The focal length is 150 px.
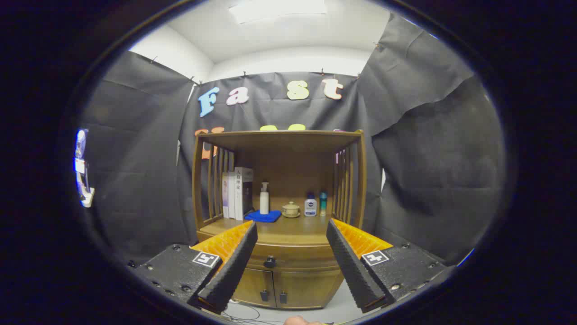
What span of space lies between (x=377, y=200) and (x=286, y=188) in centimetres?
67.2

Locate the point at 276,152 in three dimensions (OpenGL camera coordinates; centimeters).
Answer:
(-8.3, 7.0, -74.8)

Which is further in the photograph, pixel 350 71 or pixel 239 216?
pixel 350 71

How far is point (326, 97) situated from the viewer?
41.46 inches

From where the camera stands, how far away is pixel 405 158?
628 millimetres

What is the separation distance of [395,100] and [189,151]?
1.55 m

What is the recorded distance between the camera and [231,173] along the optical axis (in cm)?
60.3

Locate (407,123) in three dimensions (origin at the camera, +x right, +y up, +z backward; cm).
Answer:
(63.3, 25.6, -57.5)

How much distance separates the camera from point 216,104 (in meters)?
1.08

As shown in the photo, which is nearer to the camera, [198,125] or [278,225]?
[278,225]

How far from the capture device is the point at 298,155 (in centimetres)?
75.1

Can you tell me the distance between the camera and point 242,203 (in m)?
0.59

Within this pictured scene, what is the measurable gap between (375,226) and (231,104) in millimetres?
1616

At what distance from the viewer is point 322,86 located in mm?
1069

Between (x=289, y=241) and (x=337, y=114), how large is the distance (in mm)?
1024

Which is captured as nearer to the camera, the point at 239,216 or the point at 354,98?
the point at 239,216

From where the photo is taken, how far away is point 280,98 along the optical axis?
107.8 cm

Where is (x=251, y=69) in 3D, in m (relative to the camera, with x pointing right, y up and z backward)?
(-0.431, 1.139, -1.165)

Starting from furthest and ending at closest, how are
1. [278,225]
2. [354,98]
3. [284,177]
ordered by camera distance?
[354,98]
[284,177]
[278,225]

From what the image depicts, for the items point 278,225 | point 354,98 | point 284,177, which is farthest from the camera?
point 354,98

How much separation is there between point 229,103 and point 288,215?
1.13 metres

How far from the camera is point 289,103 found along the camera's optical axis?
1068 millimetres

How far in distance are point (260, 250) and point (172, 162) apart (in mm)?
1099
